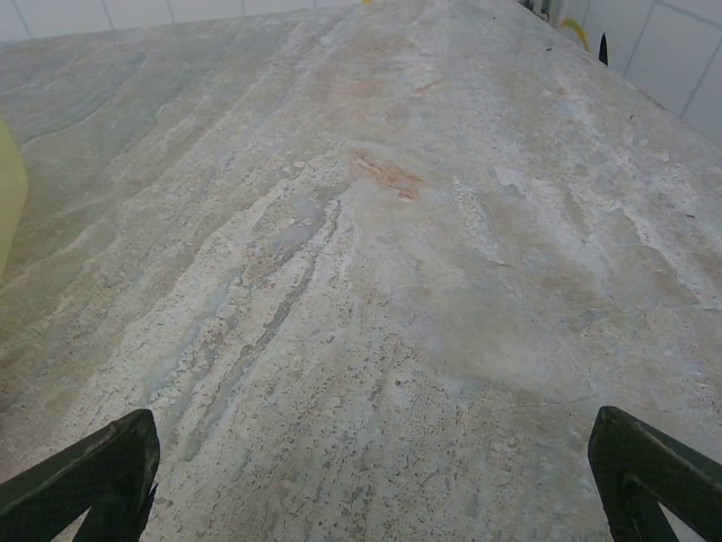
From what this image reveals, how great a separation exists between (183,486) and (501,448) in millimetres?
95

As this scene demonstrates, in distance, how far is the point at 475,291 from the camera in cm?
17.4

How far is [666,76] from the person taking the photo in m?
0.340

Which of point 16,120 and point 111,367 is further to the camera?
point 16,120

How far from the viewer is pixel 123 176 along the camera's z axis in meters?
0.242

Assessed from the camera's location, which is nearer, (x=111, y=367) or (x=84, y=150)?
(x=111, y=367)

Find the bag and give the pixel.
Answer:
(8, 203)

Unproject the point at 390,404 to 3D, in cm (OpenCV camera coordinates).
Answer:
(0.8, 4.3, 14.3)

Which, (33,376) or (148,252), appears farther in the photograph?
(148,252)

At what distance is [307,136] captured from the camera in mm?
263

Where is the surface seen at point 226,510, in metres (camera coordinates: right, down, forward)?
(-0.039, 0.067, 0.123)

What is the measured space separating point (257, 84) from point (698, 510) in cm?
33.0

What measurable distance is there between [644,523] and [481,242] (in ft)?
0.427

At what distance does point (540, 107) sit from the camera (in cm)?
27.7

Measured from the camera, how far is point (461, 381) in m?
0.148

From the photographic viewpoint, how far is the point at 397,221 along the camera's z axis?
205mm

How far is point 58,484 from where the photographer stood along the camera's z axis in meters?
0.067

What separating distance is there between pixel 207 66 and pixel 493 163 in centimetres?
24.7
